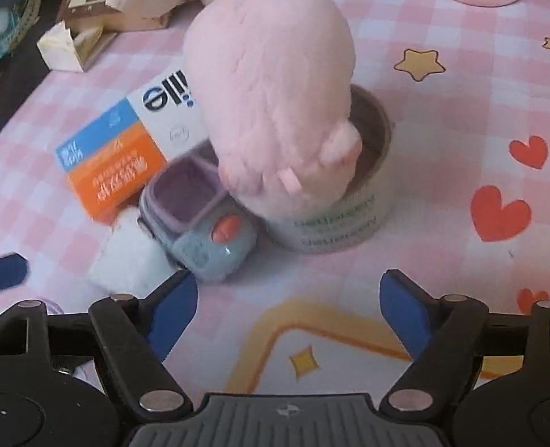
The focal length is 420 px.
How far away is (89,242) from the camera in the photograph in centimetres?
26.5

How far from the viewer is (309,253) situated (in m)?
0.219

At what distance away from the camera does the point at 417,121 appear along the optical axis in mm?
242

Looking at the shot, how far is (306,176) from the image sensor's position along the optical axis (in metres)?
0.147

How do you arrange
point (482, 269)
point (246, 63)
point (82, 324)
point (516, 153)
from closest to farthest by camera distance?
point (82, 324)
point (246, 63)
point (482, 269)
point (516, 153)

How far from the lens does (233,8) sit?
0.155 m

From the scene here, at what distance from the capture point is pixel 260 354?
0.653 feet

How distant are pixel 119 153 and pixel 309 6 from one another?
13.8cm

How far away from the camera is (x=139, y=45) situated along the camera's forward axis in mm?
379

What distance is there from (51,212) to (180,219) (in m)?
0.165

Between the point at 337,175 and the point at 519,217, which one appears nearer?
the point at 337,175

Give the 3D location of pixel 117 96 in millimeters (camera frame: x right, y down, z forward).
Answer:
(-140, -109, 343)

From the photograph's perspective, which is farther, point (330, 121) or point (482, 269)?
point (482, 269)

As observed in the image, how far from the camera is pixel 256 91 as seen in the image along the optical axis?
0.471ft

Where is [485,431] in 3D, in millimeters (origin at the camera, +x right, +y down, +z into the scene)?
(28, 29, 47)

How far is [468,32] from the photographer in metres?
0.269

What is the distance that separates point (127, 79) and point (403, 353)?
31.9 cm

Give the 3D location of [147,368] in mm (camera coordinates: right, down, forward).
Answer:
(-22, 25, 68)

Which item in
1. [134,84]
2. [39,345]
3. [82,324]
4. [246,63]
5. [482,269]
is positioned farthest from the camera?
[134,84]

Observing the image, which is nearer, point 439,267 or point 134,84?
point 439,267

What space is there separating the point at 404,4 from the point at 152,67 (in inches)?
8.91

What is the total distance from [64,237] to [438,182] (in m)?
0.246
